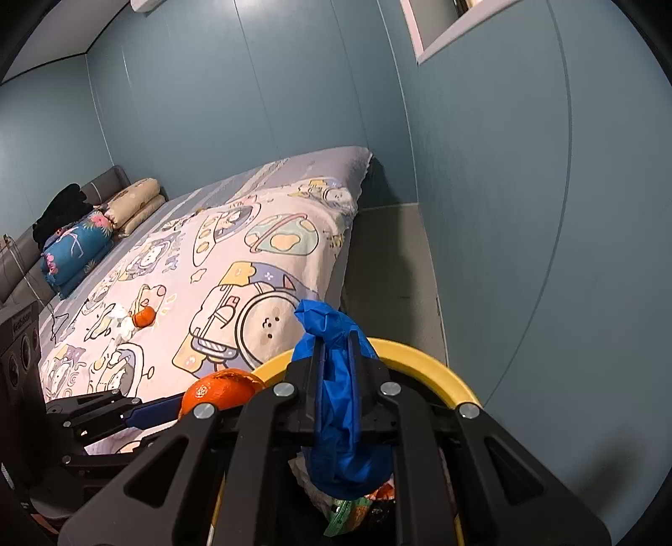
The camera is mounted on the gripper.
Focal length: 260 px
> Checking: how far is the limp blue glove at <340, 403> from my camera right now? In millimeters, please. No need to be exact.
The distance between the lens and the limp blue glove at <340, 403> is 85 mm.
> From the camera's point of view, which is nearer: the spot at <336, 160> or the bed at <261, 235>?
The spot at <336, 160> and the bed at <261, 235> differ in depth, and the closer of them is the bed at <261, 235>.
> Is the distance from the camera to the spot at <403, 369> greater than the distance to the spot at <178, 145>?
no
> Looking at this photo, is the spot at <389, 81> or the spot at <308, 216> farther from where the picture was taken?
Between the spot at <389, 81> and the spot at <308, 216>, the object deeper in the scene is the spot at <389, 81>.
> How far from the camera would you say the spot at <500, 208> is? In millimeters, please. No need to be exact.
The camera sees the spot at <500, 208> at a depth of 275 mm.
